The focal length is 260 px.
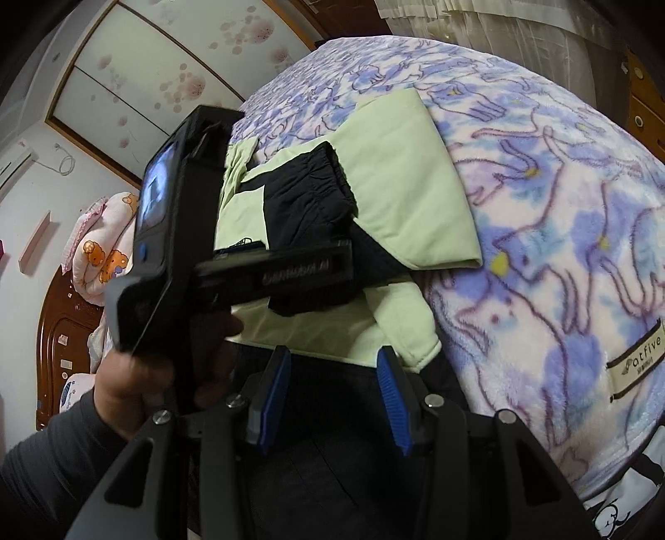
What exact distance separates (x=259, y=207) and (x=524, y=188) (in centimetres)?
30.2

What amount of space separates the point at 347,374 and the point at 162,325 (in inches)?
4.15

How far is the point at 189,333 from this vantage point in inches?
4.13

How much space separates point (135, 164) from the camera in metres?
1.73

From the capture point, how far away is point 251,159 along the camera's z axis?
1.448 ft

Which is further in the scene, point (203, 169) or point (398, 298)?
point (398, 298)

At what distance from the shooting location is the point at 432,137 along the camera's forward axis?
175 millimetres

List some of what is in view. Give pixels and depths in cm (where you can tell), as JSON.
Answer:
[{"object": "sleeve", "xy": [307, 204], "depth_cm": 21.4}, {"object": "dark wooden headboard", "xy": [62, 332]}]

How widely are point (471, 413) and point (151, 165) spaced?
0.22m

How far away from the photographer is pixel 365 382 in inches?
5.45

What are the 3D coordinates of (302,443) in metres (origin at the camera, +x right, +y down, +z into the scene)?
(-0.021, 0.108, 0.150)

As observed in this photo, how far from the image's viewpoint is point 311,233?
203 mm

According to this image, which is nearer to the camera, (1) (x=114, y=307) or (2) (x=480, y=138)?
(1) (x=114, y=307)

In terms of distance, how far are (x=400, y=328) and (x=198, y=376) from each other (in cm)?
11.7

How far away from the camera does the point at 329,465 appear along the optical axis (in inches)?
5.31

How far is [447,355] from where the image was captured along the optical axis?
134mm

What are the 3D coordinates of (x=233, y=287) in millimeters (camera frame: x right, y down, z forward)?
(-43, 0, 104)

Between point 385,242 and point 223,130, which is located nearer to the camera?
point 223,130
